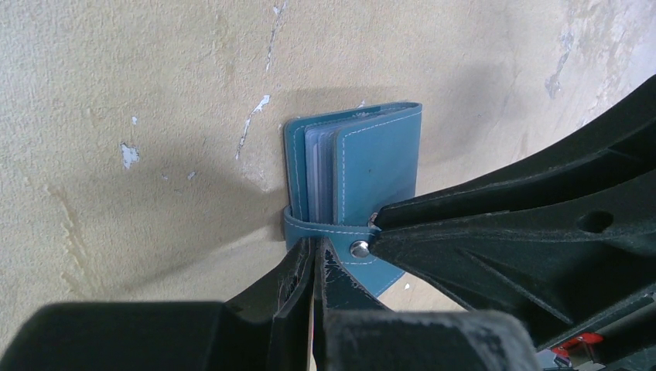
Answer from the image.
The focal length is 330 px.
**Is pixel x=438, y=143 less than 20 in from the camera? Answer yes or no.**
Yes

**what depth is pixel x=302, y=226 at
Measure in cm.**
Approx. 15.0 cm

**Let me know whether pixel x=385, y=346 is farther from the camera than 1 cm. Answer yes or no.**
Yes

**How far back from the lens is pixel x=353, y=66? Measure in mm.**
Approx. 162 mm

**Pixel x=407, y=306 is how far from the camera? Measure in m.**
Approx. 0.268 m

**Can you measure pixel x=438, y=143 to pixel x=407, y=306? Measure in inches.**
Approx. 5.3 in

